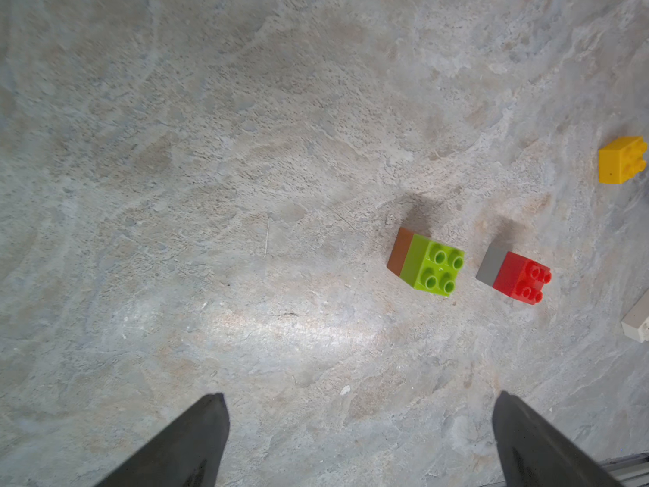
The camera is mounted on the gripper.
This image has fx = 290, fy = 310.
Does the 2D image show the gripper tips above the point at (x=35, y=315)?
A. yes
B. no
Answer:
B. no
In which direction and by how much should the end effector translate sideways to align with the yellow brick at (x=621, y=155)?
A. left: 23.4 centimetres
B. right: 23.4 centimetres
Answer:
B. right: 23.4 centimetres
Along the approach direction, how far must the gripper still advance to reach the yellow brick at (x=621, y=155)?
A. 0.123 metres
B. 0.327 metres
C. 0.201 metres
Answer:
C. 0.201 metres
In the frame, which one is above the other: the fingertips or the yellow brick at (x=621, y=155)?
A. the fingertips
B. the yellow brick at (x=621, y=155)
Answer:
B. the yellow brick at (x=621, y=155)
